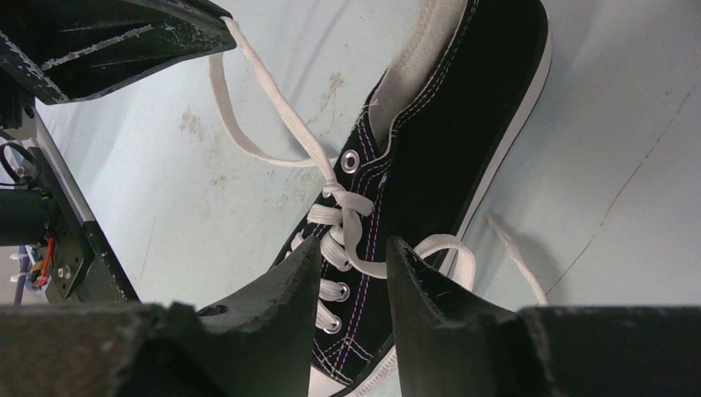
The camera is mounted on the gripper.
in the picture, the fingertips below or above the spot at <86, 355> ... above
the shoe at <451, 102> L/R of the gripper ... right
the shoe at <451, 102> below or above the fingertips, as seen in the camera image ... above
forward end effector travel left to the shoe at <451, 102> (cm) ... 4.4
